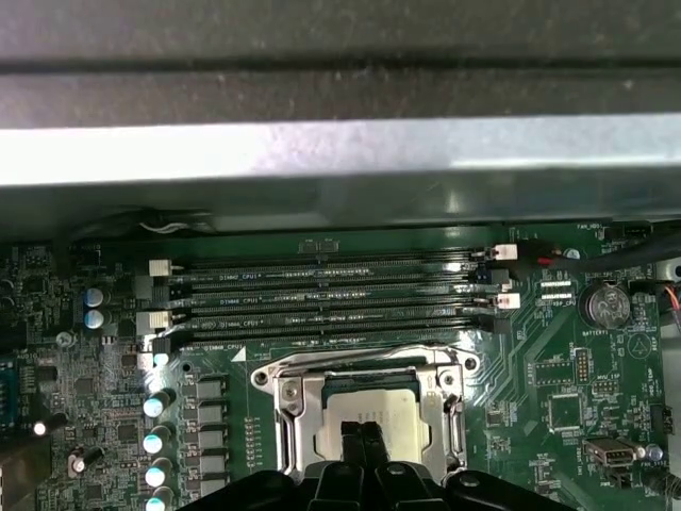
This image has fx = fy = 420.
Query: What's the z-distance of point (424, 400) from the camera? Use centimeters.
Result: 18.2cm
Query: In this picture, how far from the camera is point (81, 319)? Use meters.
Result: 0.180m
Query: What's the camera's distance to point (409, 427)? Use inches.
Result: 7.1in
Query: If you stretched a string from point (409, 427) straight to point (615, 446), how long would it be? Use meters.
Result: 0.095m
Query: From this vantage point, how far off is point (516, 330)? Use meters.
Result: 0.195m
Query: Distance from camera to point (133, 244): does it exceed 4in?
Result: Yep
